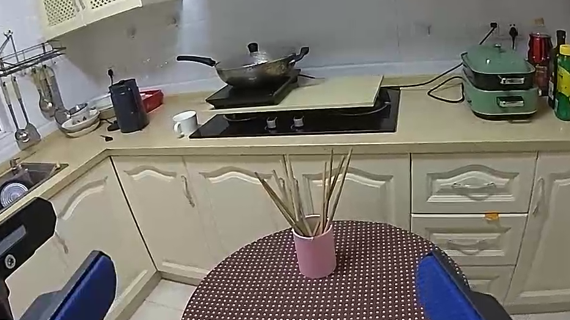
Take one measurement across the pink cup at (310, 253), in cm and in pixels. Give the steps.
Physical size: about 7.6 cm
Opposite edges: (296, 256), (334, 250)
Size in the image = sqrt((334 - 296)^2 + (256 - 250)^2) = 38 px
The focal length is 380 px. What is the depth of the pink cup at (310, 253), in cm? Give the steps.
Depth = focal length * physical size / size in the image = 380 * 7.6 / 38 = 76.0 cm
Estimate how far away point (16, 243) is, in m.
0.108
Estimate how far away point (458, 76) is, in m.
1.376
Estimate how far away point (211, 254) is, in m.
1.563
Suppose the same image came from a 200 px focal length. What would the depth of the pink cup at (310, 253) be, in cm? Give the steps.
Depth = focal length * physical size / size in the image = 200 * 7.6 / 38 = 40.0 cm
